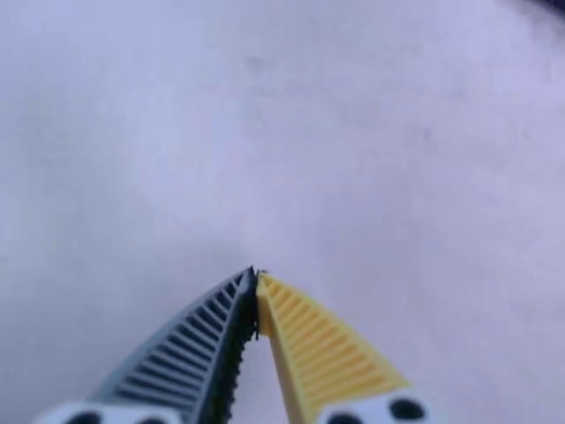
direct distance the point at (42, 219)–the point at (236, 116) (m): 0.09
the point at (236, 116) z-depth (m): 0.17
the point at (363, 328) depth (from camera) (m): 0.14
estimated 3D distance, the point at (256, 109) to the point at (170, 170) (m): 0.04
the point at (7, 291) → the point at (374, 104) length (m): 0.16
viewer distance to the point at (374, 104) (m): 0.16
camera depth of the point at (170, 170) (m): 0.16
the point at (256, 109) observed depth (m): 0.17
